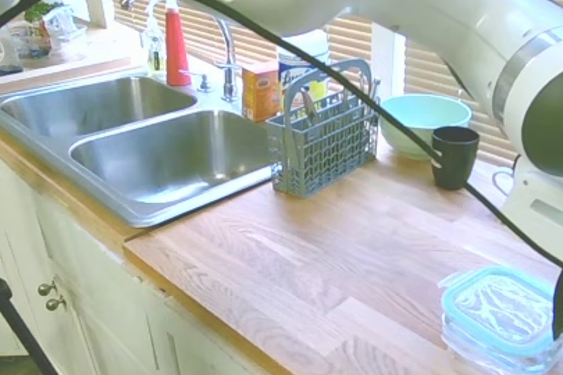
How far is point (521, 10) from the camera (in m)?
0.390
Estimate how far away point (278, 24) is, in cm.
27.6
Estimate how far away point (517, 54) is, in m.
0.360
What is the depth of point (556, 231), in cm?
48.9
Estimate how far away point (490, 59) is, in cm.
38.7
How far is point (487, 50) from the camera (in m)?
0.392
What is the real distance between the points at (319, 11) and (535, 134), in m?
0.158
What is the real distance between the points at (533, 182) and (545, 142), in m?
0.154
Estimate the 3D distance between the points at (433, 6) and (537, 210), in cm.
21.4
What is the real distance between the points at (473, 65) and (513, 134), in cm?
7.6
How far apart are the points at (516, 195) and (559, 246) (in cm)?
6.0
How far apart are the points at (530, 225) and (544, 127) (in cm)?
19.1
